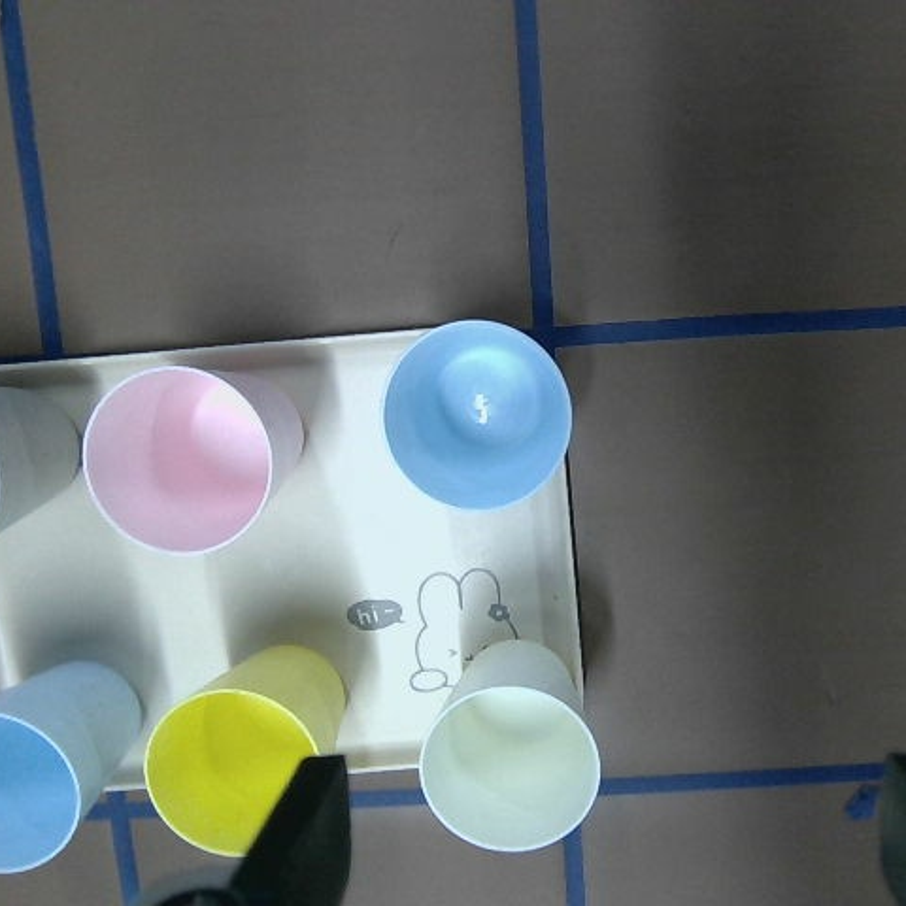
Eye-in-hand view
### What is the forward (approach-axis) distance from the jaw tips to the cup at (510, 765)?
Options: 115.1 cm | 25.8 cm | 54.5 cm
25.8 cm

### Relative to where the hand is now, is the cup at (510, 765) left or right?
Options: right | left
left

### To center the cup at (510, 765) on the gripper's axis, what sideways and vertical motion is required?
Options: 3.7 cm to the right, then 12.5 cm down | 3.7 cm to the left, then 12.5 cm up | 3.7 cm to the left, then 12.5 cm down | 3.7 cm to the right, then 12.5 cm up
3.7 cm to the left, then 12.5 cm down

